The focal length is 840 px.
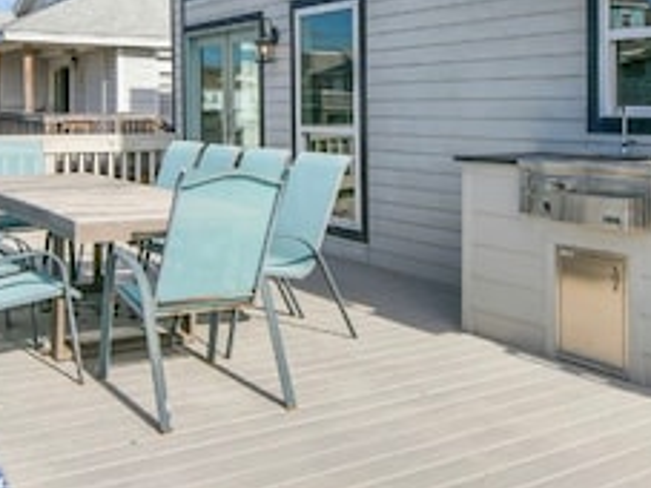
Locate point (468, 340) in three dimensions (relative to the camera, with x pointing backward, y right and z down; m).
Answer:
(-4.66, 0.77, 0.49)

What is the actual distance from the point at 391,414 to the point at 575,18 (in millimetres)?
2673

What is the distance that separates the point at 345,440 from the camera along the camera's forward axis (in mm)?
3303

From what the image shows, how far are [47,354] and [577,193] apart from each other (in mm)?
2759

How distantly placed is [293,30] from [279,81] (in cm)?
49

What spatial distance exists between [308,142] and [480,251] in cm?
301

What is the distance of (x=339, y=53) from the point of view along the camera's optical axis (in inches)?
269

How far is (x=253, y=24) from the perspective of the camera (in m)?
7.68

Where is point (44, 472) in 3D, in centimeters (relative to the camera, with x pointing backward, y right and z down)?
(-302, -96, 75)

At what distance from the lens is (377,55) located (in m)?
6.41

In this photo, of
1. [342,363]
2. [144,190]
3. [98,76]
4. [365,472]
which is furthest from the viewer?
[98,76]

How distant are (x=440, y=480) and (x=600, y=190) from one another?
1.58 meters

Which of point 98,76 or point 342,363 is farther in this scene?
point 98,76

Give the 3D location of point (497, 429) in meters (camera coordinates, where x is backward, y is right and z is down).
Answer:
(-3.41, 0.67, 0.69)

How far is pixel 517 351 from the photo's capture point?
4447 millimetres

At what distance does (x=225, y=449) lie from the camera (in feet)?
10.5

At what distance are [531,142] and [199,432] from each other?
2883 millimetres

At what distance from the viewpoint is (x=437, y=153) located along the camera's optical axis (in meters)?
6.00

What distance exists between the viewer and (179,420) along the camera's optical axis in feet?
11.4

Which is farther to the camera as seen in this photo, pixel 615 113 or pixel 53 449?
pixel 615 113

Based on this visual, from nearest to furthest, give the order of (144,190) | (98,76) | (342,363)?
(342,363) → (144,190) → (98,76)

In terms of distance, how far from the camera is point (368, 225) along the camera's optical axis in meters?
6.76

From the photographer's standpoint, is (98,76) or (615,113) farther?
(98,76)
